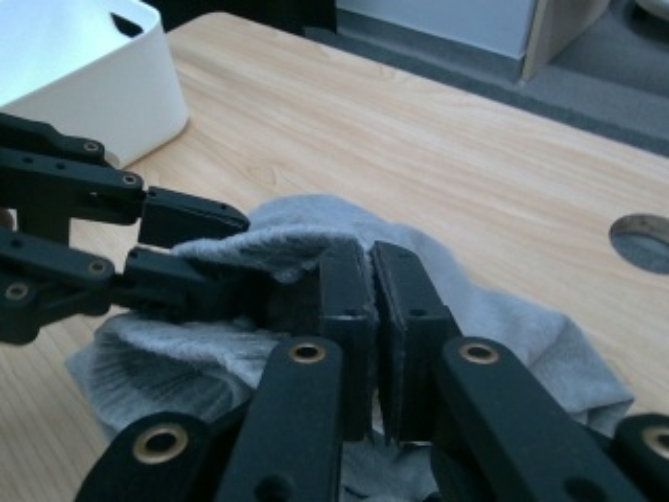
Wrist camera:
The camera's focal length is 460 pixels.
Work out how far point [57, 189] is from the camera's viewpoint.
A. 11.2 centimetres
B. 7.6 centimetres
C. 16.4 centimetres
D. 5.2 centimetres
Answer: C
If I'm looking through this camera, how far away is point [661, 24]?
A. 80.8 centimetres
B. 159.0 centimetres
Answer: B
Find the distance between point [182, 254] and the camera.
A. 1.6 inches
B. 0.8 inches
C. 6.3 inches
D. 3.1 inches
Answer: C
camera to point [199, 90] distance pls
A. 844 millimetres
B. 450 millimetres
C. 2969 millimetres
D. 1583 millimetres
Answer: B
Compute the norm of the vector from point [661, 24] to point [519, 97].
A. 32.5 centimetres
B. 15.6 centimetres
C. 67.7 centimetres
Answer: C
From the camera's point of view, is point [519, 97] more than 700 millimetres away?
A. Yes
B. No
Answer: A
